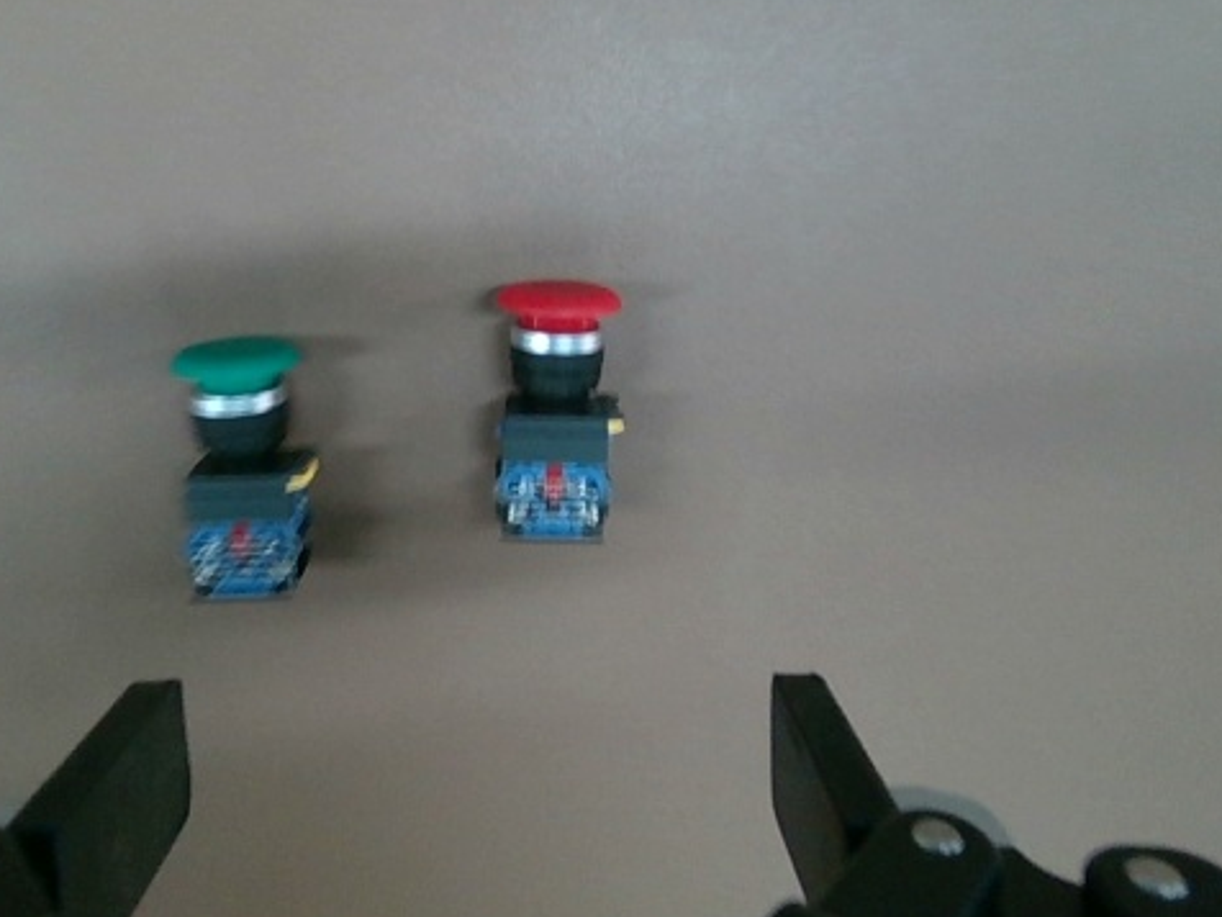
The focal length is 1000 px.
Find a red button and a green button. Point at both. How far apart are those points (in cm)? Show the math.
Red button: pixel (542, 304), depth ≈ 30.9 cm
Green button: pixel (234, 366), depth ≈ 30.7 cm
Gap across the image ≈ 9.7 cm
Depth gap = 30.9 − 30.7 = 0.2 cm
Straight-line distance = √(gap across the image² + depth gap²) = √(9.7² + 0.2²) = 9.7 cm
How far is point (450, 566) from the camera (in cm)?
34.6
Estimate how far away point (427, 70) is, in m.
0.320
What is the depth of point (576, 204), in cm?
32.8
